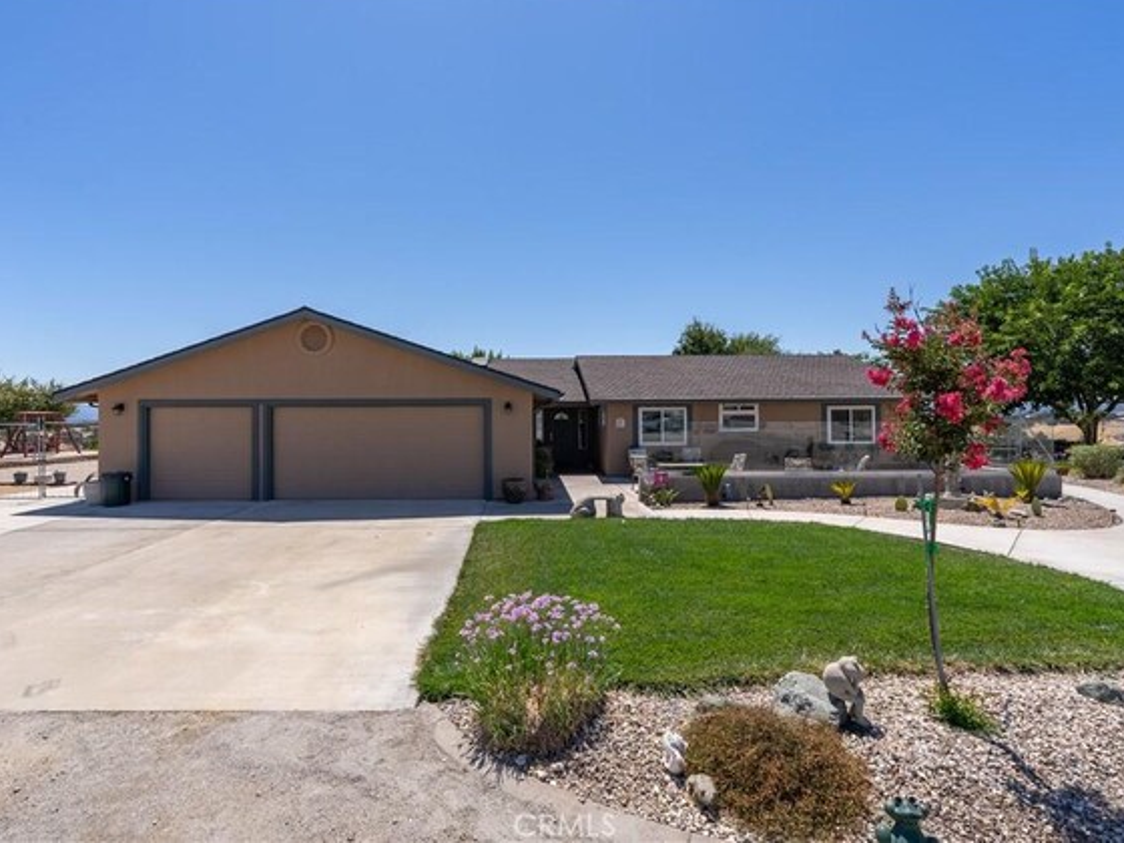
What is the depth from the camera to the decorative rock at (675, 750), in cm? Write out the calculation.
Edge pixels: (673, 730), (673, 777)
Real span parallel to the image plane ≈ 25.4 cm
Apparent span = 777 - 730 = 47 px
Focal length ≈ 690 px
Distance from the camera = focal length · real span / apparent span = 690 · 25.4 / 47 = 372.9 cm
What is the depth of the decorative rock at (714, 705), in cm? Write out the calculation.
Edge pixels: (694, 707), (731, 700)
Real span parallel to the image plane ≈ 23.3 cm
Apparent span = √((731 - 694)² + (707 - 700)²) = 38 px
Distance from the camera = focal length · real span / apparent span = 690 · 23.3 / 38 = 423.1 cm
